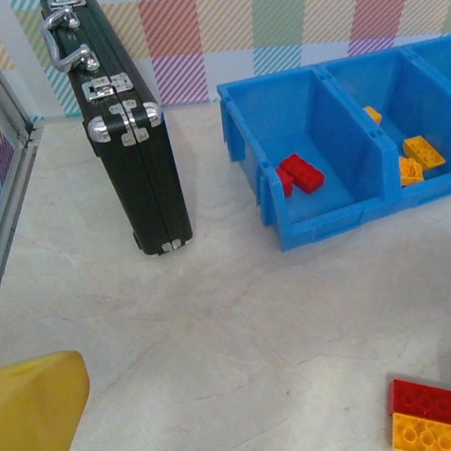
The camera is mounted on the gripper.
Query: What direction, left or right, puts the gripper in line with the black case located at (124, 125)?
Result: left
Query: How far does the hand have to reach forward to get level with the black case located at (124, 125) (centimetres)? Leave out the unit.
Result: 25.2
